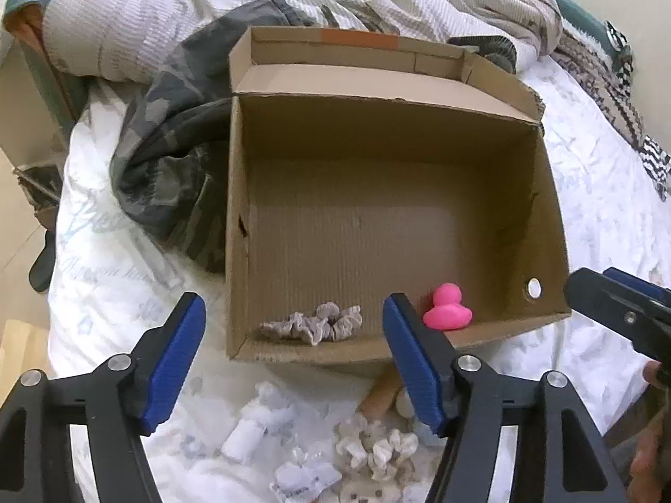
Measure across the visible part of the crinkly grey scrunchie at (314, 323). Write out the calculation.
Real span ≈ 8.5 cm
Opposite edges: (261, 335), (362, 315)
Apparent span = √((362 − 261)² + (335 − 315)²) = 103 px
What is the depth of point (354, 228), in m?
0.31
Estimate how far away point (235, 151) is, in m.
0.22
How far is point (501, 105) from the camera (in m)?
0.28
